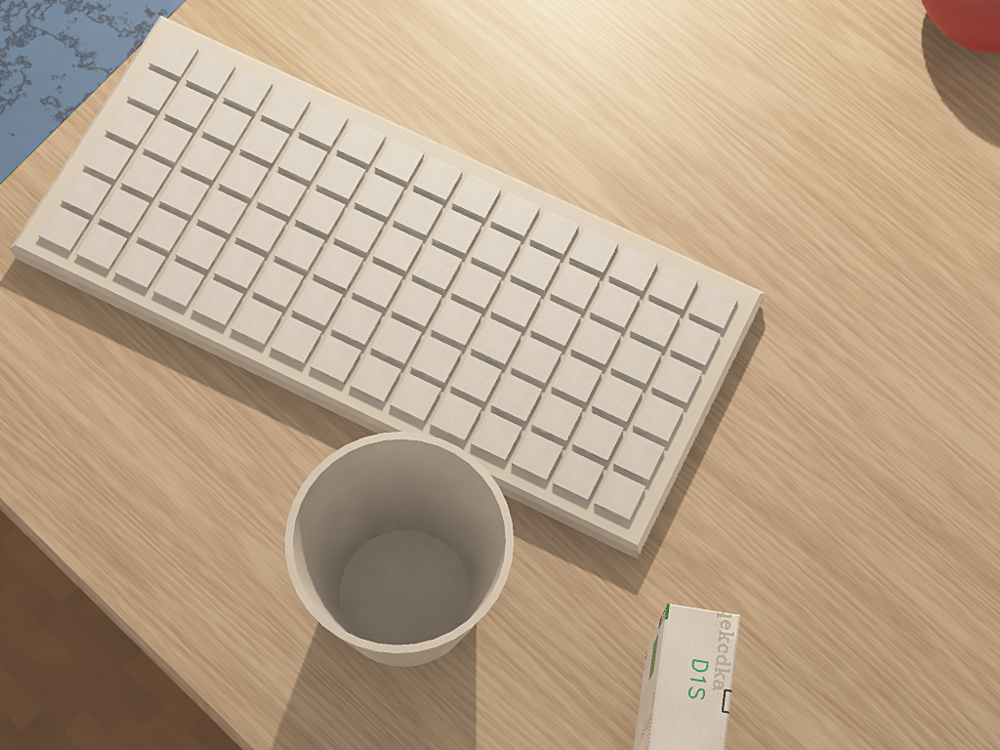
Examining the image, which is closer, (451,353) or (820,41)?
(451,353)

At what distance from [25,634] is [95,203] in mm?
874

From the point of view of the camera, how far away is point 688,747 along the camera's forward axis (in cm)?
69.4

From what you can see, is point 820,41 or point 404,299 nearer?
point 404,299

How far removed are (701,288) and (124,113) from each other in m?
0.27

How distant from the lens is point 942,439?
824 mm

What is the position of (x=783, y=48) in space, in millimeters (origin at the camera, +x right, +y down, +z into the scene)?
(131, -151, 888)

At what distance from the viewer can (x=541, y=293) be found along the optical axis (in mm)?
827

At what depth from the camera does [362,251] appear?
830 millimetres

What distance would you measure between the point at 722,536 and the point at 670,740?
13.3cm

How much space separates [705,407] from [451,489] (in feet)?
0.41

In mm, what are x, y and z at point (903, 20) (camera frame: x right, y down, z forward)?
(188, -165, 895)

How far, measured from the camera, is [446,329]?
2.682 ft

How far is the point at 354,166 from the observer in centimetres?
84.3

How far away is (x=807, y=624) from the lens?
79.4 centimetres

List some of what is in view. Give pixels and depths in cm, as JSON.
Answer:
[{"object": "cup", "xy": [399, 545], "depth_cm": 79.7}]

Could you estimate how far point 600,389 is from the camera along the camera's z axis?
813 mm
